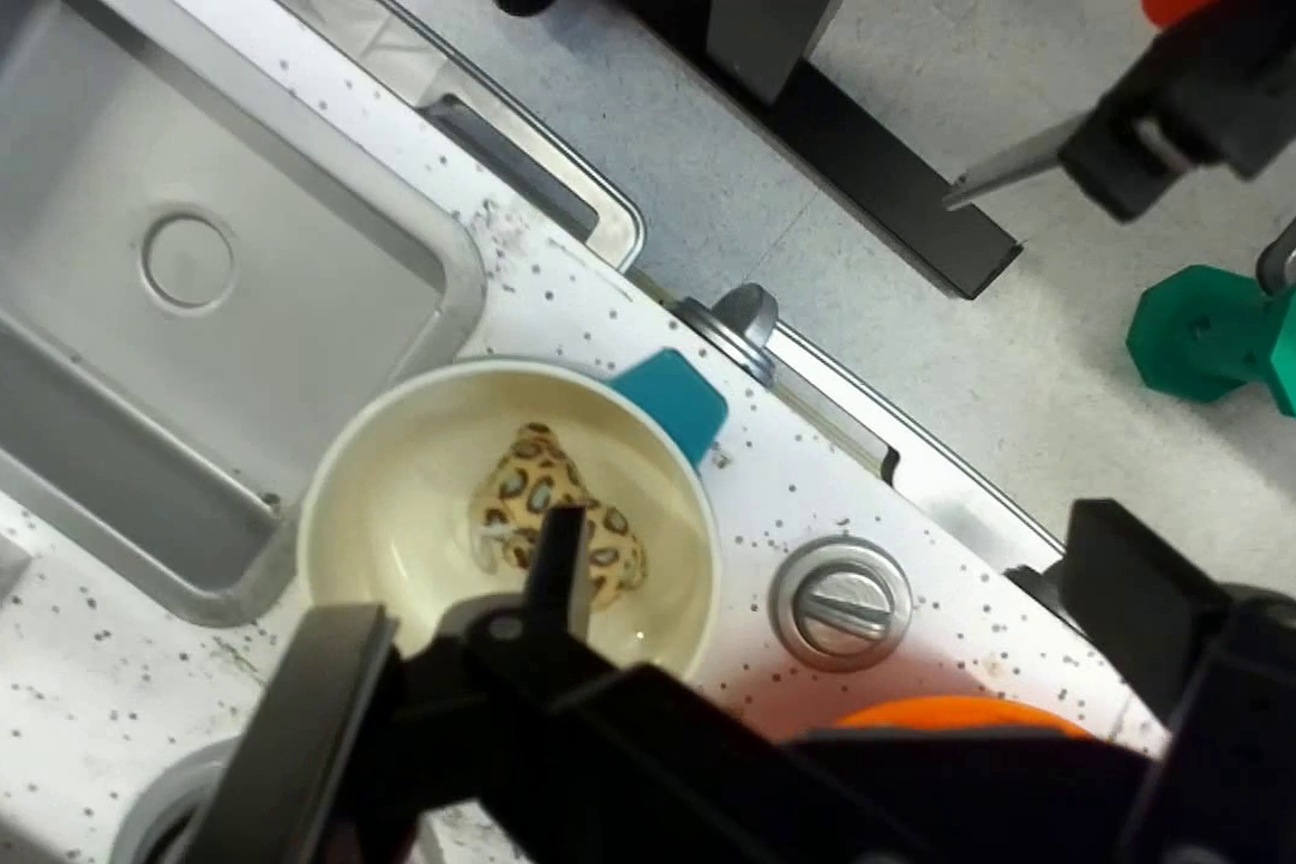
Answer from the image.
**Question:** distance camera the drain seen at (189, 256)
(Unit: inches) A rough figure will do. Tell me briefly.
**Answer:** The camera is separated from the drain seen at (189, 256) by 15 in.

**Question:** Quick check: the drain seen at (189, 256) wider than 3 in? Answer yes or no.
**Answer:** No.

